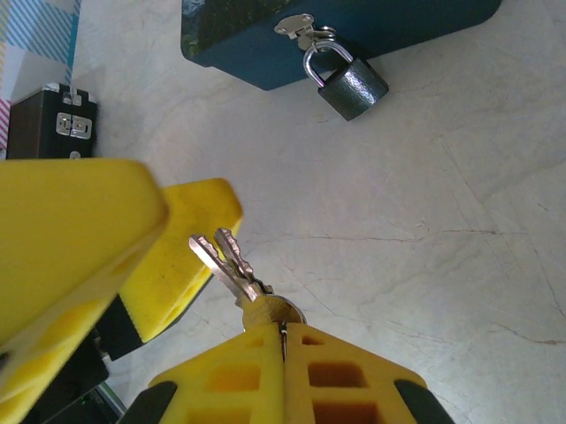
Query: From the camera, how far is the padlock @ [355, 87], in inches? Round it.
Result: About 8 inches from the camera.
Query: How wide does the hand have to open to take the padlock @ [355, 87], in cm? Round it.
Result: Just about 3 centimeters.
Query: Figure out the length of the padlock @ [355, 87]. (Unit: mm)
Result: About 49 millimeters.
